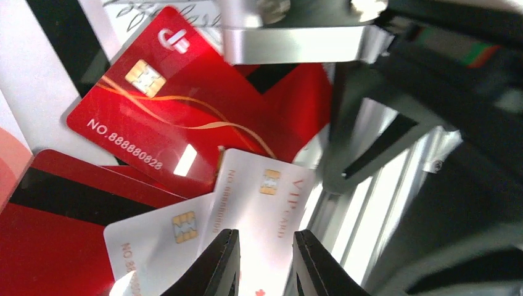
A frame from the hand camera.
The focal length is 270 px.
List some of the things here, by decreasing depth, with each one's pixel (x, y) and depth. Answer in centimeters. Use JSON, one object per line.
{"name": "white chip card", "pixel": [263, 198], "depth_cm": 12.5}
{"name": "white chip card", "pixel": [148, 252], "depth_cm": 9.8}
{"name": "red chip card", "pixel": [167, 107], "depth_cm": 9.7}
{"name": "red magnetic stripe card", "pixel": [129, 171], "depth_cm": 9.2}

